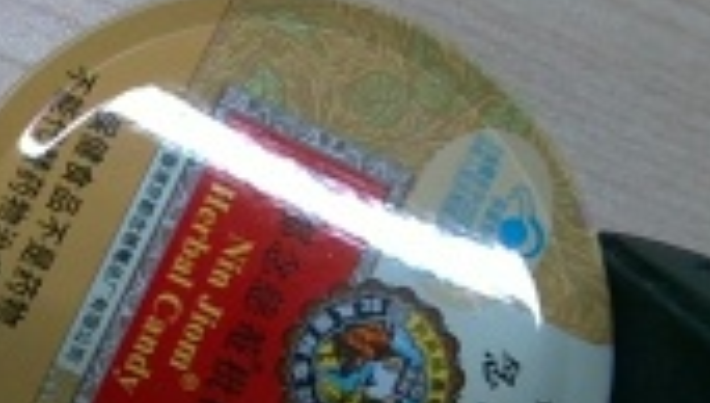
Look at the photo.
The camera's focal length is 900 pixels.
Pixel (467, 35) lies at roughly 13 centimetres from the camera.
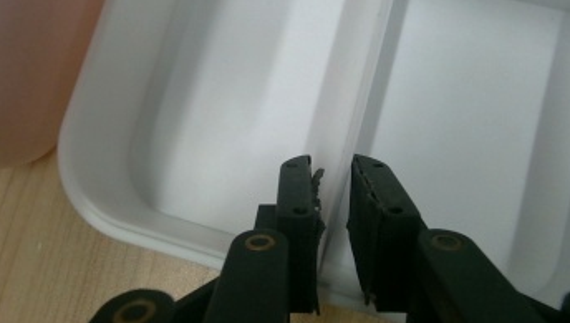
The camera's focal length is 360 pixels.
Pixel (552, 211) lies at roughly 10 centimetres from the camera.
